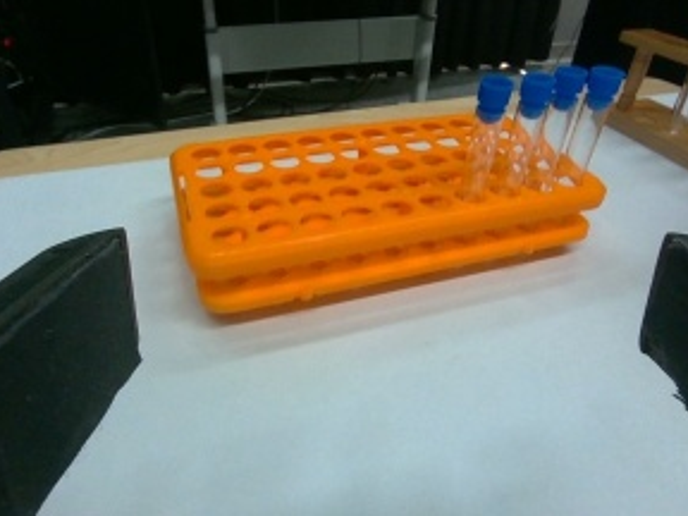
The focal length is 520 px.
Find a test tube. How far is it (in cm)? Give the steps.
Location: (605, 75)
Edges: (568, 169), (610, 67)
Apparent span = sqrt((610 - 568)^2 + (169 - 67)^2) = 110 px
Real span: about 5.8 cm
Depth = focal length * real span / apparent span = 520 * 5.8 / 110 = 27.4 cm
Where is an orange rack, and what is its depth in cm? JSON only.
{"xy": [323, 211], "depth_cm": 27.6}
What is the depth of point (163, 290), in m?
0.294
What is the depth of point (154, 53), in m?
1.549
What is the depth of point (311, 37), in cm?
175.5
